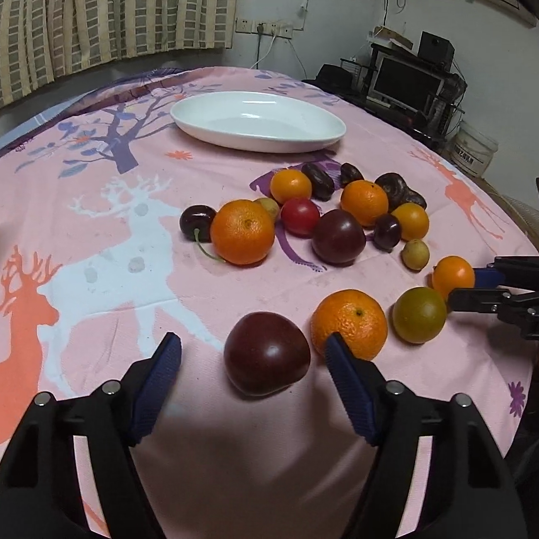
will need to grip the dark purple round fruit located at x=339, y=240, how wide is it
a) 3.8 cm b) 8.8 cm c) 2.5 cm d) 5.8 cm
a)
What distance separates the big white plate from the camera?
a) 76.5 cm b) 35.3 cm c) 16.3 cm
b)
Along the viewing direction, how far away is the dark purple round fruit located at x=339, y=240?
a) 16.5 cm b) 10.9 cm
a)
